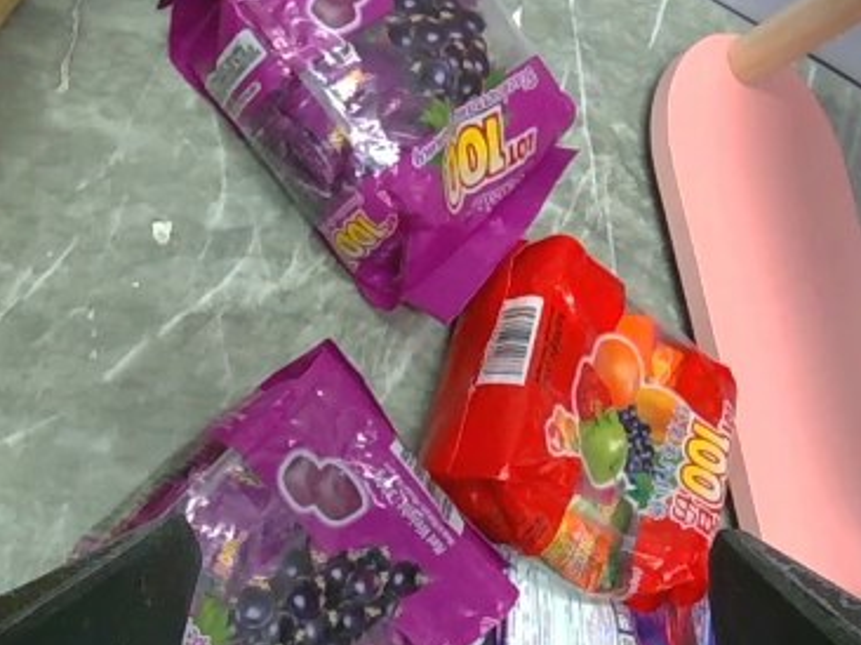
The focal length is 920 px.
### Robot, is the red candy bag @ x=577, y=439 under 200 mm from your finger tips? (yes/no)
no

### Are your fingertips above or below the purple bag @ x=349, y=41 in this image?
below

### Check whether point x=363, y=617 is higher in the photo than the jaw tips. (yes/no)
no

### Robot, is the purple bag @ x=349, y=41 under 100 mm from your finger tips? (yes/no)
no

